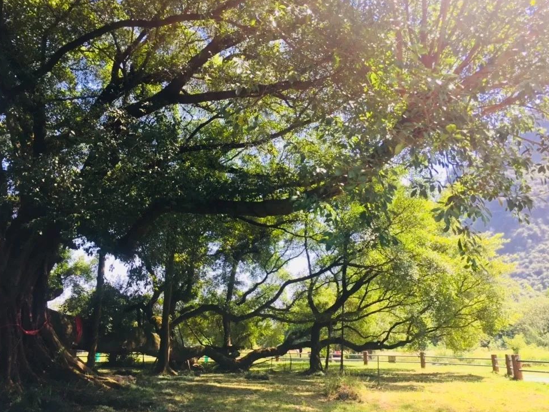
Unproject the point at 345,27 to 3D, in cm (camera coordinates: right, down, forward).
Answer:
(89, -225, 537)

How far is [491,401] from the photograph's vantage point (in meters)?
9.69

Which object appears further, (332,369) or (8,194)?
(332,369)

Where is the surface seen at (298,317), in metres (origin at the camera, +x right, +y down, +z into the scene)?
(1.05, 4.83, 18.42)

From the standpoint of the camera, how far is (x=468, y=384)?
47.0 ft

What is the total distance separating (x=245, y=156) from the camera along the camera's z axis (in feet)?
41.6

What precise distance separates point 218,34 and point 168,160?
97.0 inches

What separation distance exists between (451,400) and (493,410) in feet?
5.75

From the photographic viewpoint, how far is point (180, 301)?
68.7 ft

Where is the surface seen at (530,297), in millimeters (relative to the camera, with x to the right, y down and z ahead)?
(33452, 11902, 55536)

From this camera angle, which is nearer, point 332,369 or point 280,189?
point 280,189

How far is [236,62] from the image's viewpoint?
655cm

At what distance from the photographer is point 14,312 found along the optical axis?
7.81 m

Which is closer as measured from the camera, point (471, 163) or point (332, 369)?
point (471, 163)

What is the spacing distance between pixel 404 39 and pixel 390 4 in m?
0.68

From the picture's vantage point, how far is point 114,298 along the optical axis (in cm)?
1702

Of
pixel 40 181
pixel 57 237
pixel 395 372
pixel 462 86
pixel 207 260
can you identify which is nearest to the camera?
pixel 462 86

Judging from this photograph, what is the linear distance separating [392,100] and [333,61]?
1.34m

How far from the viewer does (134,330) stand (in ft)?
56.5

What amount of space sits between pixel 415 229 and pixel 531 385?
18.9 feet

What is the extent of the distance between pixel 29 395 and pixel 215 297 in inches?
524

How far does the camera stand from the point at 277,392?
1152 centimetres

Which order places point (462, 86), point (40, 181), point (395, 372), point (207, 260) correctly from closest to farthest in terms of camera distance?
point (462, 86) → point (40, 181) → point (207, 260) → point (395, 372)
